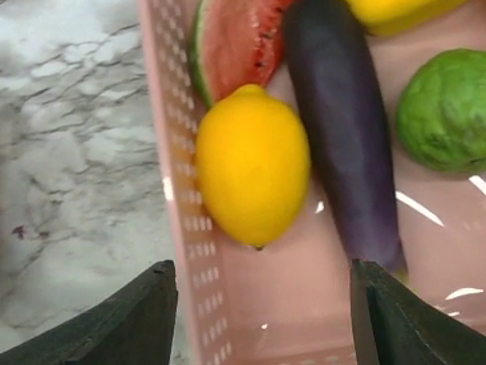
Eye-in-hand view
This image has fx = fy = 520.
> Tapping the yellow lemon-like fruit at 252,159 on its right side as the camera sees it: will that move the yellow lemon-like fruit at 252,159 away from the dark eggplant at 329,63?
yes
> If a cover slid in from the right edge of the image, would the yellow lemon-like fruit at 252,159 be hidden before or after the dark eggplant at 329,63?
after
